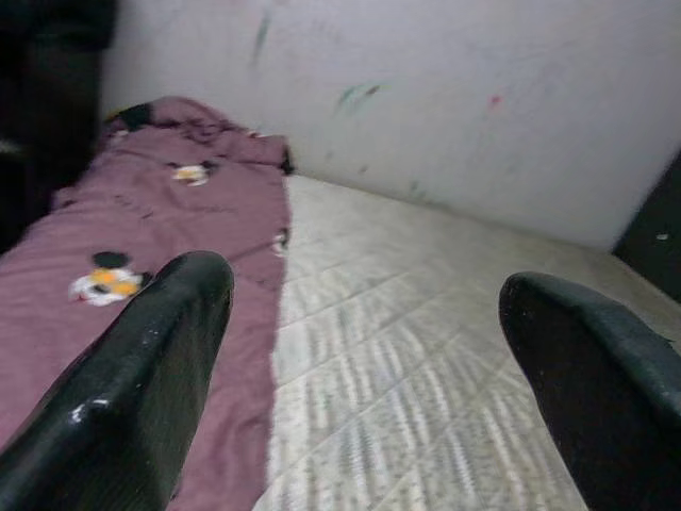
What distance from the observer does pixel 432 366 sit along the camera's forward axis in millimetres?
731

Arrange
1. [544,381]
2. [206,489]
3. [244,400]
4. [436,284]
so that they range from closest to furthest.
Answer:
[544,381] < [206,489] < [244,400] < [436,284]

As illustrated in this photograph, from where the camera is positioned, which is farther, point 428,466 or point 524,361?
point 428,466

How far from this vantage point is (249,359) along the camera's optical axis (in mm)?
580

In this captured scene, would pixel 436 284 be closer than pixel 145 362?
No

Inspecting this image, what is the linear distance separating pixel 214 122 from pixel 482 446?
3.451 feet

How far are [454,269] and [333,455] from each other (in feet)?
2.235

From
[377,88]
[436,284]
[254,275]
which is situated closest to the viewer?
[254,275]

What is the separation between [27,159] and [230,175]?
43.8cm

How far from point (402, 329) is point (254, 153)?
0.685 meters

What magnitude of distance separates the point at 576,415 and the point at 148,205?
90.0cm

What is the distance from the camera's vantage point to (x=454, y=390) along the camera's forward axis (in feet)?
2.283

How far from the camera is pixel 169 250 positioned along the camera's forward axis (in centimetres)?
75.6

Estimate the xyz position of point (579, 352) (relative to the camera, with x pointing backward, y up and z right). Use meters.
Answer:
(-0.072, -0.016, 0.040)

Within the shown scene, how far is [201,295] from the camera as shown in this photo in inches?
3.20

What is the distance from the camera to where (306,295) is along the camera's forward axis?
803 mm

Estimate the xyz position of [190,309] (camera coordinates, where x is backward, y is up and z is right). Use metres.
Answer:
(-0.075, -0.009, -0.027)

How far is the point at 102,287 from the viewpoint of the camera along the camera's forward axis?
2.094ft

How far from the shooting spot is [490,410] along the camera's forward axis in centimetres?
67.8

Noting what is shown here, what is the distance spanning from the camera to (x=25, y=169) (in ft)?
3.157

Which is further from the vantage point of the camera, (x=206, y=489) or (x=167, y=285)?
(x=206, y=489)

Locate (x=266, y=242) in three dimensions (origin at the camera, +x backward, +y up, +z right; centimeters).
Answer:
(-86.5, 2.7, -15.4)

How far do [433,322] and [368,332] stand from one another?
0.162 metres
